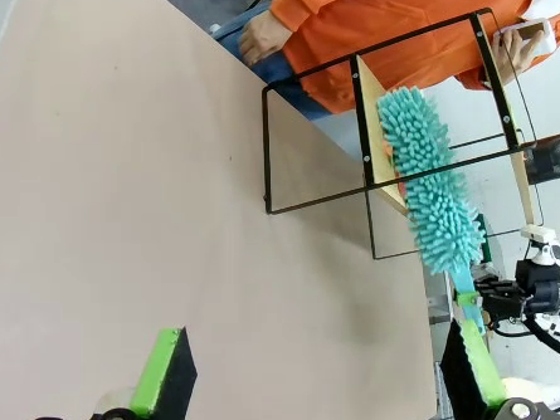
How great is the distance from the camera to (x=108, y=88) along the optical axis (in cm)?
42.0

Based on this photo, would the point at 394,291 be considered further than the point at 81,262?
Yes

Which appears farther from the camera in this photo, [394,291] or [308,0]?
[394,291]

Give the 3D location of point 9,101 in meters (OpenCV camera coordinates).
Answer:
(-0.221, -0.089, 0.319)

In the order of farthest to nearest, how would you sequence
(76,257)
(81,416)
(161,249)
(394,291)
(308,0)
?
(394,291) → (308,0) → (161,249) → (76,257) → (81,416)

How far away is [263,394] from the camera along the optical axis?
51.1 cm

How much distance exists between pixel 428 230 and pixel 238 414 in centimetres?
36.4

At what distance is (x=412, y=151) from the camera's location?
0.61 metres

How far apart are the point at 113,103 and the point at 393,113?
376 millimetres

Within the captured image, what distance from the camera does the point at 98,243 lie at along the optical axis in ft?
1.22

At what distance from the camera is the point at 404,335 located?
3.332ft

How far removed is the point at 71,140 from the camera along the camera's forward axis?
14.52 inches

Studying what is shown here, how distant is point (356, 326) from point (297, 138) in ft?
1.14

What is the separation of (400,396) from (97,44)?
0.87m

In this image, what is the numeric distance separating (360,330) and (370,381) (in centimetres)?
10.1

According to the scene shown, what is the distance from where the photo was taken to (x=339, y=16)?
0.73 metres

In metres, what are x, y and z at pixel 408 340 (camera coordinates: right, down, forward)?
(0.307, 0.314, 1.030)

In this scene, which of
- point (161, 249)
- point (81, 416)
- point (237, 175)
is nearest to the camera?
point (81, 416)

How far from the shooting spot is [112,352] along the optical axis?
0.35 m

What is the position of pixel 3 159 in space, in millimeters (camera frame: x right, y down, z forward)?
(-215, -40, 306)

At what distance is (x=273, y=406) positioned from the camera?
51.9cm

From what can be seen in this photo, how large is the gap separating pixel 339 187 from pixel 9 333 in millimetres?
666

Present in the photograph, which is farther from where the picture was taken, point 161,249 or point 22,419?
point 161,249
